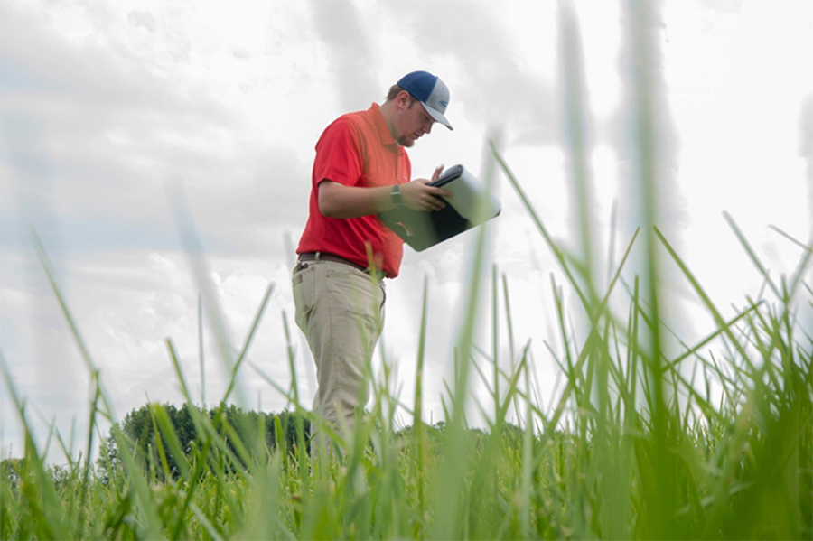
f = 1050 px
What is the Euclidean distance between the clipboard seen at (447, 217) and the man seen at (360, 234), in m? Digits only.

0.4

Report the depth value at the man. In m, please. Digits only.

4.0

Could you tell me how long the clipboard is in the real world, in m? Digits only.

0.4

